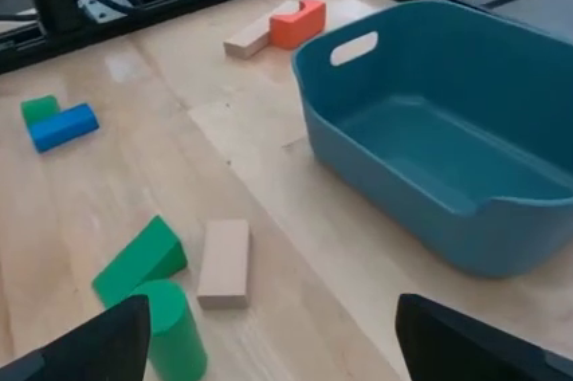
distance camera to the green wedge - 10.9 in
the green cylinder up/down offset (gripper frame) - down: 2.2 in
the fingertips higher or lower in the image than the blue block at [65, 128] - lower
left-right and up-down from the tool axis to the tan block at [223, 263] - left: 0.6 in; down: 2.2 in
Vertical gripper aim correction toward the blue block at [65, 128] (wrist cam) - up
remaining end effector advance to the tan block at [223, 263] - 5.9 in
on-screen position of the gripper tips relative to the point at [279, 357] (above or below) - above
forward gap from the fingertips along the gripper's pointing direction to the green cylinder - 2.9 in
